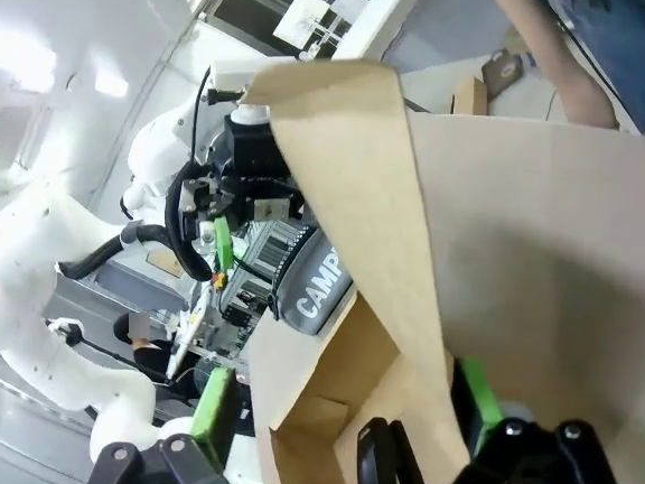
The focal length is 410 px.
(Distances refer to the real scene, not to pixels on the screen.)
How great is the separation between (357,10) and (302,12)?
60.2cm

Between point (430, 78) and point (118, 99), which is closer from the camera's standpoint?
point (430, 78)

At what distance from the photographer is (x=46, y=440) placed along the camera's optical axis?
8.496 feet

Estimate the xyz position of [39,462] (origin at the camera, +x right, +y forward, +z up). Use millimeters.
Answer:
(-2335, 2375, -1780)

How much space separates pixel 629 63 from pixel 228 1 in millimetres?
6083

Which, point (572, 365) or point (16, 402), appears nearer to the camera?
point (572, 365)

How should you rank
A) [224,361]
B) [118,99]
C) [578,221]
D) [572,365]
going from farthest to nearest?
[118,99], [224,361], [578,221], [572,365]

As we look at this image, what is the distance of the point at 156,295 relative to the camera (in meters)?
5.336

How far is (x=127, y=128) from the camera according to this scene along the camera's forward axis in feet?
17.137

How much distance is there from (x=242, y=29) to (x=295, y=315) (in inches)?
227.12

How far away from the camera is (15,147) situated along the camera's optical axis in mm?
2310

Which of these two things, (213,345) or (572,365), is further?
(213,345)

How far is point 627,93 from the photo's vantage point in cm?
32.0

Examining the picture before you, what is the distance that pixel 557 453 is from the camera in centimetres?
8.3

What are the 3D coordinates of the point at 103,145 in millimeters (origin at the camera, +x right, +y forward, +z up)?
(-2835, 4618, 1273)

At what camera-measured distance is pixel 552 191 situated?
0.321 meters

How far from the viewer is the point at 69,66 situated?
258.9 cm

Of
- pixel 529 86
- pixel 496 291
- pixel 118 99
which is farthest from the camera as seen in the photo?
pixel 118 99

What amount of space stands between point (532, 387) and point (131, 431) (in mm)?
657

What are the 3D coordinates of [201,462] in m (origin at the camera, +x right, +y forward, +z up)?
(-0.032, 0.091, -0.057)

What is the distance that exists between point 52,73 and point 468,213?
3.163 metres

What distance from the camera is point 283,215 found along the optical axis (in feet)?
1.140

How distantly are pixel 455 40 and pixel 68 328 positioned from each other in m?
3.358
